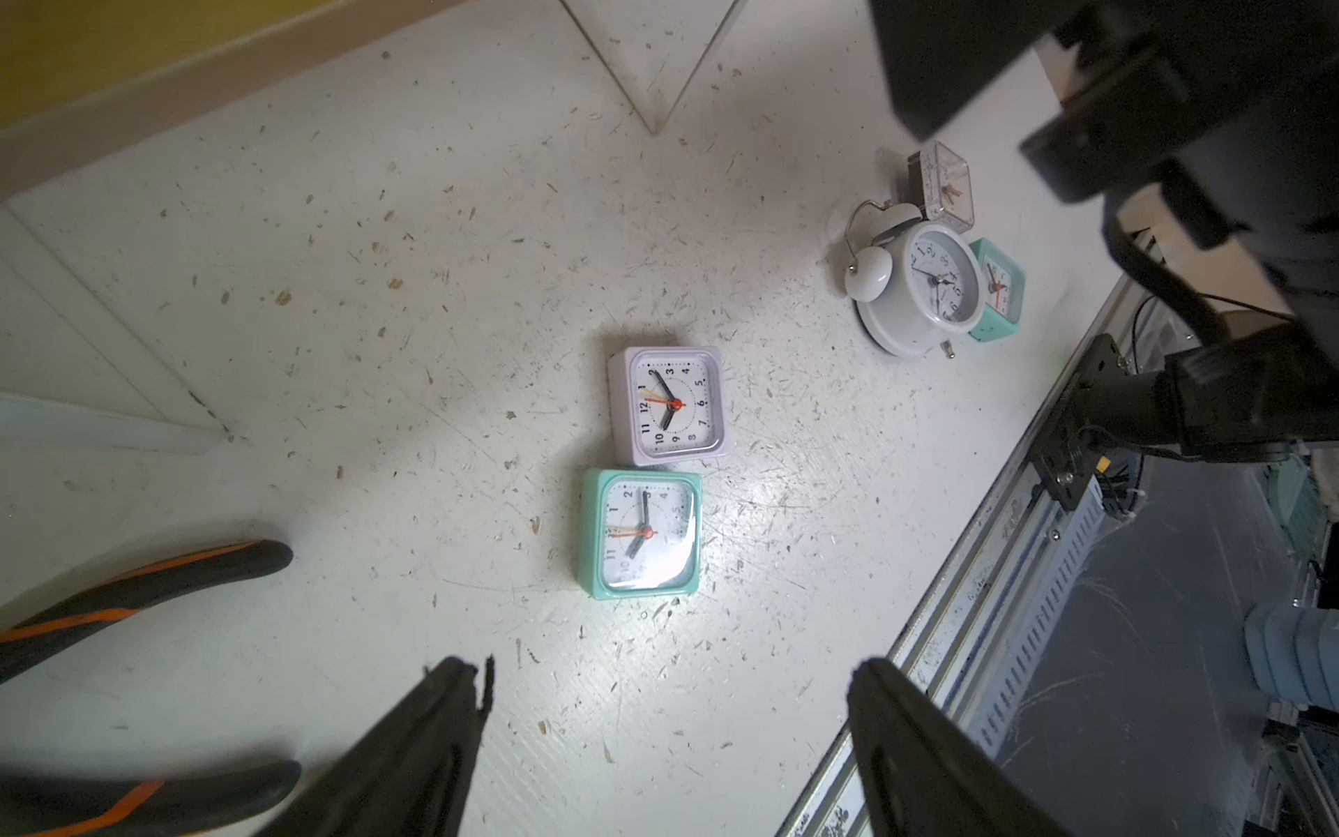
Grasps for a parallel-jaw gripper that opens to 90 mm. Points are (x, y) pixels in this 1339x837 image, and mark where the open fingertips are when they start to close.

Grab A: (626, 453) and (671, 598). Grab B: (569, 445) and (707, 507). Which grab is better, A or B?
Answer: B

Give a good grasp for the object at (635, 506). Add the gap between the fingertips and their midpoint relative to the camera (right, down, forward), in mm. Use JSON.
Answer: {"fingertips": [[554, 509], [705, 537]], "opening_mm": 89, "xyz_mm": [-17, 54, 254]}

